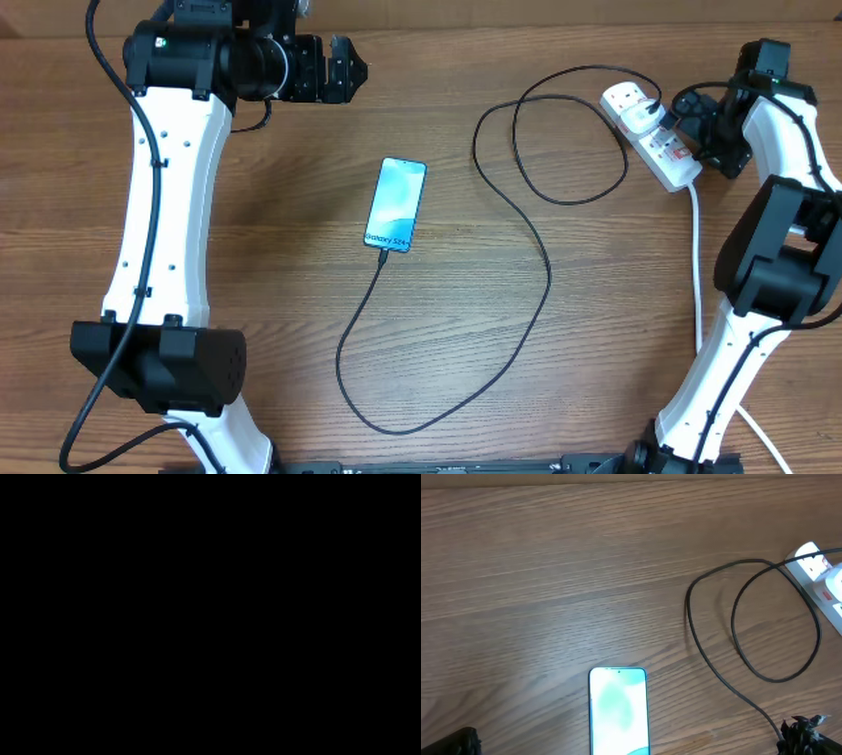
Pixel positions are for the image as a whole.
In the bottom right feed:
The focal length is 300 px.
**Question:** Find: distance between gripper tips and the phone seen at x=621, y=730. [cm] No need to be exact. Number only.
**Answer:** 29

